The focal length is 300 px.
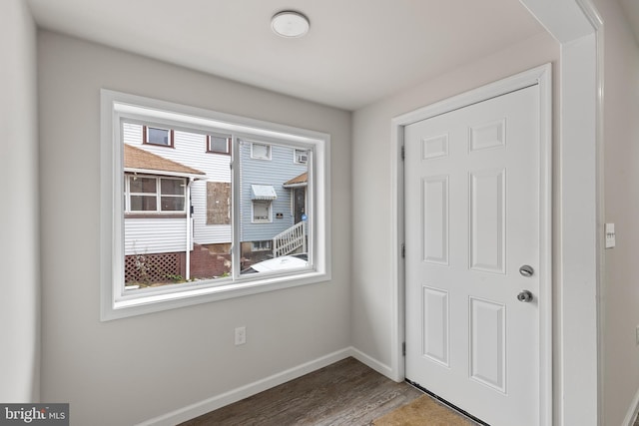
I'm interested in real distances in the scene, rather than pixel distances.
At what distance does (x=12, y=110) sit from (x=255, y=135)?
1.50m

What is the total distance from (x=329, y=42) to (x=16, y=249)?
180 cm

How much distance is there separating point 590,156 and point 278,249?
7.03 ft

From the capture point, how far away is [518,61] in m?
1.77

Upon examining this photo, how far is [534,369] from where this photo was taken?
174 cm

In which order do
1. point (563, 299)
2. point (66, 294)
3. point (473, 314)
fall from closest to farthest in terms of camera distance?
1. point (563, 299)
2. point (66, 294)
3. point (473, 314)

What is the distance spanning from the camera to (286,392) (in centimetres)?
237

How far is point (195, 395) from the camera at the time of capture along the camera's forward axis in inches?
82.2

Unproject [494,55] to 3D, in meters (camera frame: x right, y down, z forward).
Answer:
(1.08, -0.97, 1.88)

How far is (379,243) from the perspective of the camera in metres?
2.65

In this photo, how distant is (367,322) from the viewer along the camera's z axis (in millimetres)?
2797

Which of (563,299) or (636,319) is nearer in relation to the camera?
(563,299)

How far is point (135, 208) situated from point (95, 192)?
0.94ft

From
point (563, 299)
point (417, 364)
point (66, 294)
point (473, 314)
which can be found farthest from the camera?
point (417, 364)

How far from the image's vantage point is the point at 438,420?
6.63ft

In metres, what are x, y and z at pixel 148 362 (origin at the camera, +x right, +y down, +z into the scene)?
(-1.08, 0.95, 1.92)

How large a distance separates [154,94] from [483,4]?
1.92 metres

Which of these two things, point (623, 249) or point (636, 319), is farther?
point (636, 319)

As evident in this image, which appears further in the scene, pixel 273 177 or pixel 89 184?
pixel 273 177

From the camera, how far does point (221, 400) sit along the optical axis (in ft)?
7.15

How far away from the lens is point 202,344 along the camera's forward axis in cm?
212

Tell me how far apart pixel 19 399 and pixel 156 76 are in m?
1.80

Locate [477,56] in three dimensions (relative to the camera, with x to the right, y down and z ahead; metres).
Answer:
(1.00, -0.99, 1.92)
